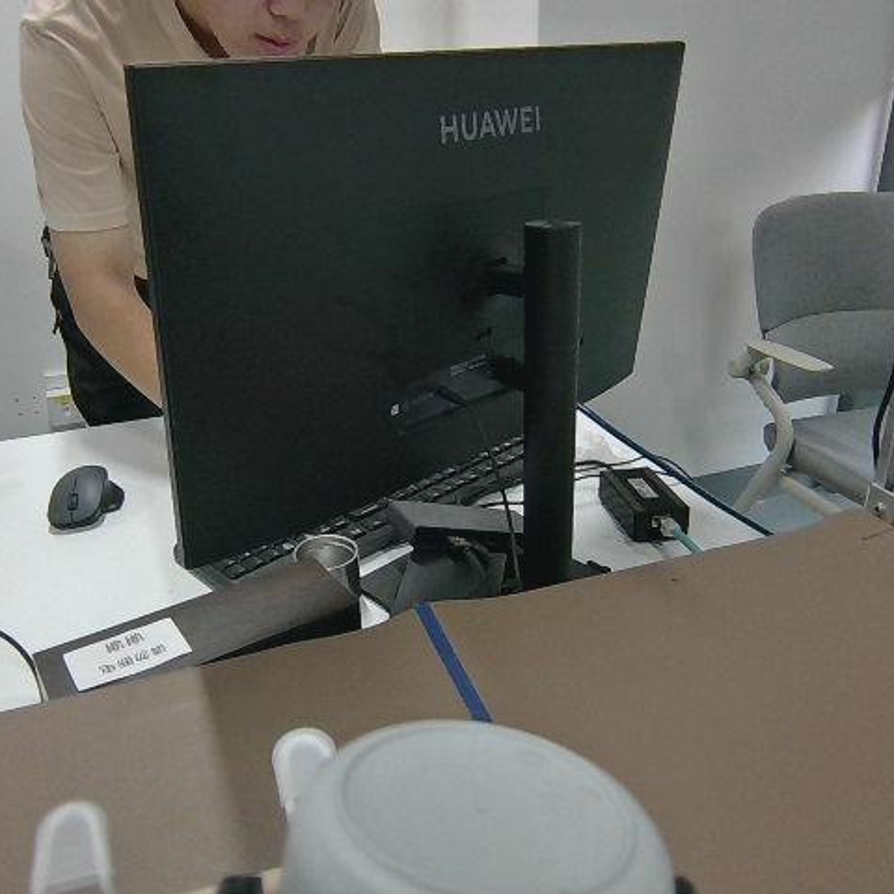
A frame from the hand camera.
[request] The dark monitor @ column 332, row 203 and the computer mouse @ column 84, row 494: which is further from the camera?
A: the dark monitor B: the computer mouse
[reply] B: the computer mouse
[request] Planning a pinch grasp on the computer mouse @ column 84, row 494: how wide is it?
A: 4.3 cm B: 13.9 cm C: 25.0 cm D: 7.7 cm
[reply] D: 7.7 cm
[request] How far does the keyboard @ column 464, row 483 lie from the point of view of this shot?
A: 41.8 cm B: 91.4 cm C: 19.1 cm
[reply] B: 91.4 cm
